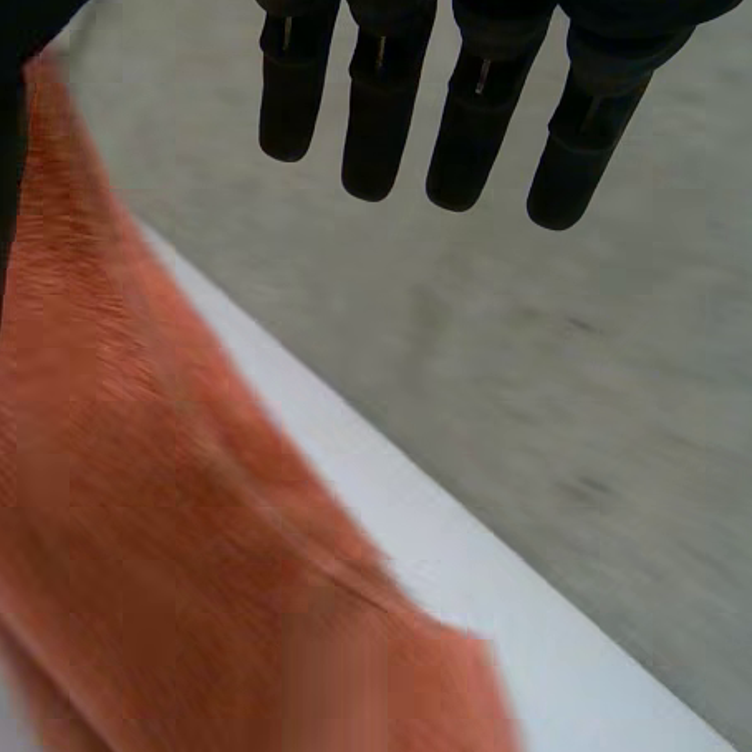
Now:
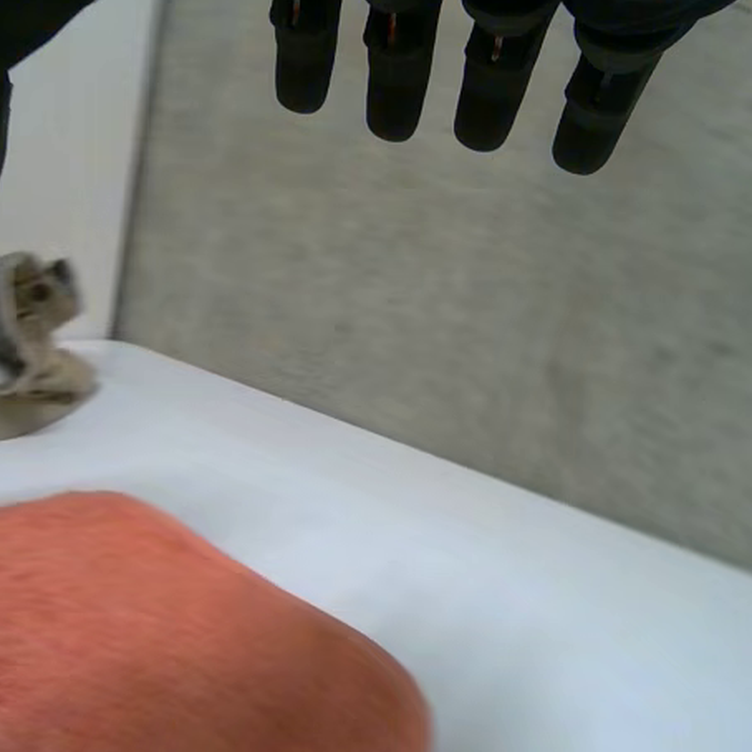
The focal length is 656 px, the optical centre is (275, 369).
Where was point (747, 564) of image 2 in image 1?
[516, 543]
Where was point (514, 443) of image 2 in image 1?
[356, 356]
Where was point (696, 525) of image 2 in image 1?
[487, 492]
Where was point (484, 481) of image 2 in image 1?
[310, 381]
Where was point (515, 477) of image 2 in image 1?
[345, 391]
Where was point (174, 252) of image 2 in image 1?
[117, 56]
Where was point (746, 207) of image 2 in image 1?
[666, 182]
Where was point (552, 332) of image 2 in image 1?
[434, 254]
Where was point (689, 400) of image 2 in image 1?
[531, 365]
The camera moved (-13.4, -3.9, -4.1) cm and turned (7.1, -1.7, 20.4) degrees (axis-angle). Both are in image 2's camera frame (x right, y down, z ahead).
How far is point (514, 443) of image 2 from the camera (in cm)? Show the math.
Same point in image 1: (356, 356)
Lens distortion: small
Corrected for the turn = (356, 356) rotated by (-7.1, 1.7, -20.4) degrees = (380, 405)
Shift in x = 380 - 514 = -134 px
Pixels from centre = 380 - 275 = 105 px
Depth = (focal length · move right - pixels from centre · move ahead) / shift = (656 · (-13.4) - 105 · (-4.1)) / (-134) = (-8790.4 - (-430.5)) / (-134) = -8359.9 / (-134) = 62.4 cm
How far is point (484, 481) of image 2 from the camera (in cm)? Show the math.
Same point in image 1: (310, 381)
Lens distortion: small
Corrected for the turn = (310, 381) rotated by (-7.1, 1.7, -20.4) degrees = (346, 445)
Shift in x = 346 - 484 = -138 px
Pixels from centre = 346 - 275 = 71 px
Depth = (focal length · move right - pixels from centre · move ahead) / shift = (656 · (-13.4) - 71 · (-4.1)) / (-138) = (-8790.4 - (-291.1)) / (-138) = -8499.3 / (-138) = 61.6 cm
